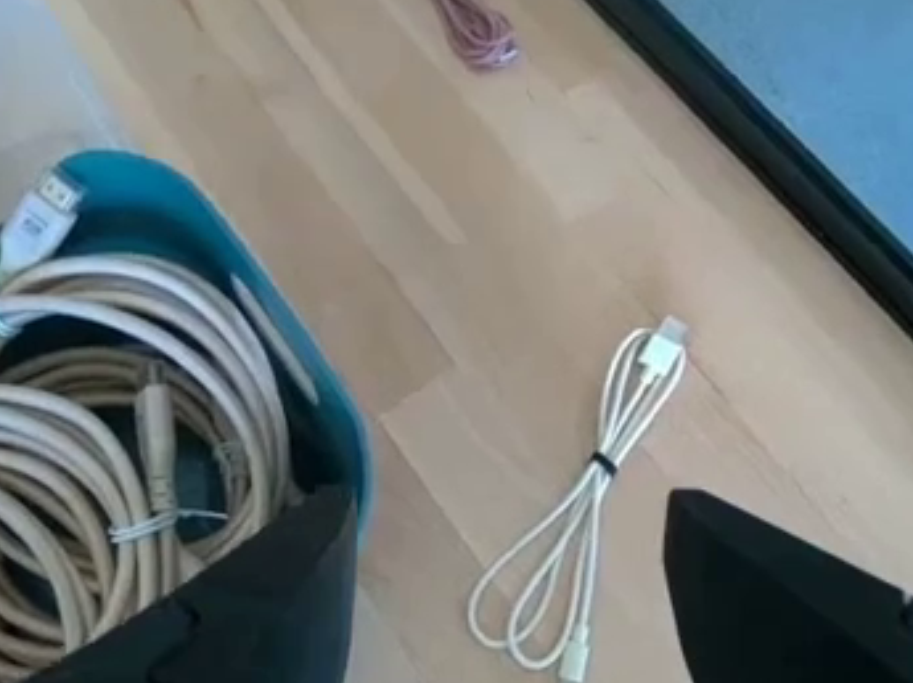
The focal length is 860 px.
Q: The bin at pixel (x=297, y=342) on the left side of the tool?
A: Yes
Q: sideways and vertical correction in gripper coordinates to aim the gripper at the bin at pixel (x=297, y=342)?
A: 5.9 centimetres to the left and 3.8 centimetres down
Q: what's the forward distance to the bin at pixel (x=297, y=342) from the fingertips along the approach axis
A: 18.8 centimetres
